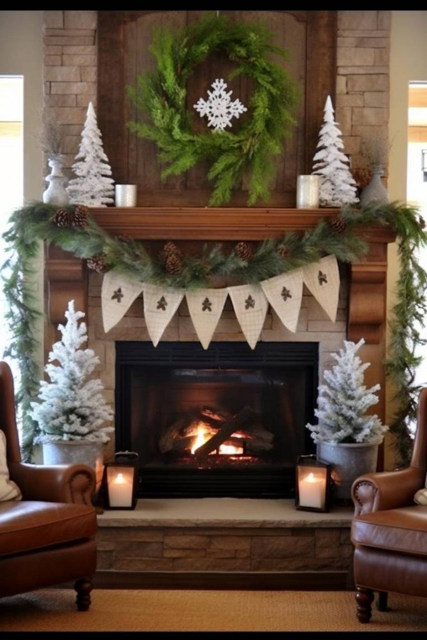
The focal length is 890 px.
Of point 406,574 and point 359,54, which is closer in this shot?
point 406,574

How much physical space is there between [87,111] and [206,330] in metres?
1.26

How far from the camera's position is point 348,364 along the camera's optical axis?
4.29 meters

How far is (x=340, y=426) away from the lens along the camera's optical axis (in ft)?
14.1

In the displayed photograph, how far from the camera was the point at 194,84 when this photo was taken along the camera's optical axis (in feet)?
14.8

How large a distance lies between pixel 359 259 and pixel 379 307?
0.28m

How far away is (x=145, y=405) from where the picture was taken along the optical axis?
4.71 meters

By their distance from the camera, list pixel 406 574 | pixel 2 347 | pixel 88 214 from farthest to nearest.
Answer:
pixel 2 347 → pixel 88 214 → pixel 406 574

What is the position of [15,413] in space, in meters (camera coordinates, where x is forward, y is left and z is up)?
(4.27, 0.94, -0.45)

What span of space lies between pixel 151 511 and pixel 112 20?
96.3 inches

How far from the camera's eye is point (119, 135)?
4.53 m

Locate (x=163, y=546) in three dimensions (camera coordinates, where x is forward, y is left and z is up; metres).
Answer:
(4.20, 0.24, -1.06)

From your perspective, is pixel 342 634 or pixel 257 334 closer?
pixel 342 634

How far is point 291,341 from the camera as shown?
181 inches

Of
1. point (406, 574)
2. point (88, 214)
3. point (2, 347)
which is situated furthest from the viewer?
point (2, 347)

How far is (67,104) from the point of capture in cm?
452

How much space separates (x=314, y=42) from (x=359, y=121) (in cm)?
46

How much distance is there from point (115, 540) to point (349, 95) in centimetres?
248

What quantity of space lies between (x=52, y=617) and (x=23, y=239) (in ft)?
5.88

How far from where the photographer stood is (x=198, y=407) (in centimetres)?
473

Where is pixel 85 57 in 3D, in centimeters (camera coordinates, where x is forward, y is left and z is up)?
(451, 65, 132)

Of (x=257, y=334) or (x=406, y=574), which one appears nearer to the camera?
(x=406, y=574)

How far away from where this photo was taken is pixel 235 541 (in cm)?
420
